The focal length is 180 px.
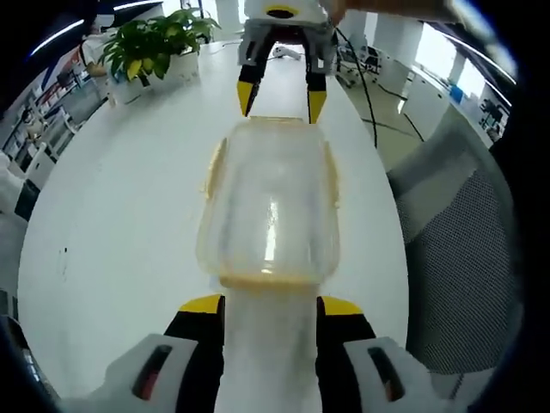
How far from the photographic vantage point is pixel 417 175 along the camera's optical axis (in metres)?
0.220

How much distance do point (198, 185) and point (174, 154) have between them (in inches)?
3.91

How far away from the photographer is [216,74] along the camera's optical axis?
47.8cm

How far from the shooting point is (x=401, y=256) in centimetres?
19.8

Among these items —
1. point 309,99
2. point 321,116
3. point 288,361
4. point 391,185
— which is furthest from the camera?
point 321,116

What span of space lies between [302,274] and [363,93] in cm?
326.3

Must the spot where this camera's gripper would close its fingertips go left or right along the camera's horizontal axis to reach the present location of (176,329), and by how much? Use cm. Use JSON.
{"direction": "left", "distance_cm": 4.1}

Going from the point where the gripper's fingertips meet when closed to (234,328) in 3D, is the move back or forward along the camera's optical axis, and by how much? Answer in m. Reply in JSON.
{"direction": "forward", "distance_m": 0.035}

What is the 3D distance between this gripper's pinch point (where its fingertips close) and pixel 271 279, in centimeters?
6.6

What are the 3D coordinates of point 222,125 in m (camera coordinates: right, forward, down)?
(-0.098, 0.314, -0.170)

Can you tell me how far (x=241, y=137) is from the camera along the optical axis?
0.965 feet

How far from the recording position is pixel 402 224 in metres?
0.249

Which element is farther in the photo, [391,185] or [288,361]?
[391,185]

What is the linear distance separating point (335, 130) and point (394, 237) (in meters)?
0.224

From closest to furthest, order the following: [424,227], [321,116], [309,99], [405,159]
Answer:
[309,99] < [424,227] < [405,159] < [321,116]

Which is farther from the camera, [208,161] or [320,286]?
[208,161]

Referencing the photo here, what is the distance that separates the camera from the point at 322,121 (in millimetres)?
325

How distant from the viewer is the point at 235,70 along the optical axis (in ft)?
1.597

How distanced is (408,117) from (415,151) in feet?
10.254

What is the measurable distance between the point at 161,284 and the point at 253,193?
167 millimetres

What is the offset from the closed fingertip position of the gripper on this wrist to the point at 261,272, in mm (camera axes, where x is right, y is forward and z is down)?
(-10, 66, 14)

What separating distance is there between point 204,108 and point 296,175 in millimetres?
285

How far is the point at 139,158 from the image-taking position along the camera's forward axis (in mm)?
279

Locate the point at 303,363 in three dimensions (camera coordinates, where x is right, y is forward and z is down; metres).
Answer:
(0.032, 0.141, 0.158)

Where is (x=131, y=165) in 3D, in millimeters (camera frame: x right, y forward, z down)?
(-278, 271, -93)

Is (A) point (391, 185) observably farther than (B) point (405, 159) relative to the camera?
Yes

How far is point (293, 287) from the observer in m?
0.183
